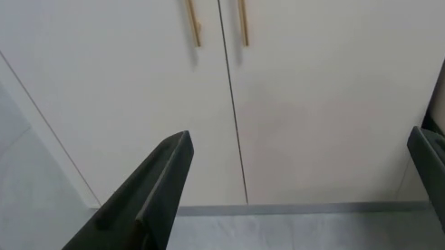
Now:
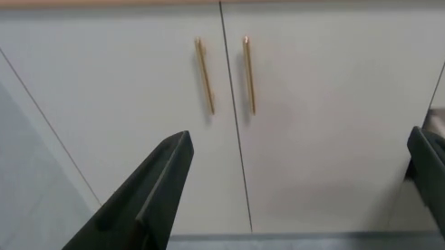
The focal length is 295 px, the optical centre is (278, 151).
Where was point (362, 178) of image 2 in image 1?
[371, 137]
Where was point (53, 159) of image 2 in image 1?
[18, 112]
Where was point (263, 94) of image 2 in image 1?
[257, 25]
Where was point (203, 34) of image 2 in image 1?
out of view
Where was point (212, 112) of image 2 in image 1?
[198, 46]
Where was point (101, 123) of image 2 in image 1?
[71, 64]
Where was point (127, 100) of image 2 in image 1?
[99, 32]
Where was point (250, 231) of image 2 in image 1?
[246, 203]
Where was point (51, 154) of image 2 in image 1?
[15, 105]
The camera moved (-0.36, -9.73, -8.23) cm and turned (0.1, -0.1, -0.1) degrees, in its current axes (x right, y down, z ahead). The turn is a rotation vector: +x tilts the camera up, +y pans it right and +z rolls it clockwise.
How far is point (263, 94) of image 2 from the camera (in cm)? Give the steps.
In image 1: (257, 25)
Lens distortion: small
Corrected for the turn = (257, 25) rotated by (-0.1, 0.1, 0.1) degrees = (258, 26)
Shift in y = 26 - 94 = -68 px
Pixels from centre = 26 - 151 = -125 px
Depth = (focal length · move down - pixels from centre · move ahead) / shift = (295 · (-9.73) - (-125) · (-8.23)) / (-68) = (-2870.35 - 1028.75) / (-68) = -3899.1 / (-68) = 57.3 cm
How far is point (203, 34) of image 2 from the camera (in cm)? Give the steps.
In image 1: out of view, so can't triangulate
Estimated depth ≈ 48.6 cm
